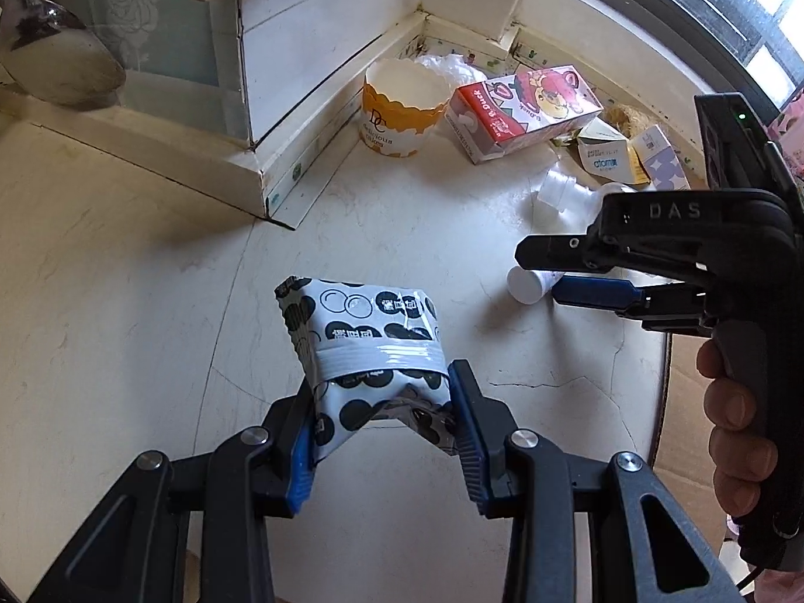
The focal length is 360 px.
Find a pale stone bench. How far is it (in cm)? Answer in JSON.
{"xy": [94, 305], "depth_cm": 15.8}
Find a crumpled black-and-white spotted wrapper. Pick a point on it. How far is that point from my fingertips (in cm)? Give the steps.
Where the fingertips would meet: pixel (383, 373), depth ~ 13.1 cm
Crumpled black-and-white spotted wrapper: pixel (368, 352), depth ~ 9.3 cm
Ahead = object depth - fingertip depth = 9.3 - 13.1 = -3.8 cm
Right of the fingertips ~ -0.4 cm
Down from the fingertips ~ -1.6 cm
Distance = sqrt(ahead**2 + right**2 + down**2) = sqrt((-3.8)**2 + (-0.4)**2 + (-1.6)**2) = 4.1 cm
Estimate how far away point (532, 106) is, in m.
0.229
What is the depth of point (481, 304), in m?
0.202
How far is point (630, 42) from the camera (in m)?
0.285
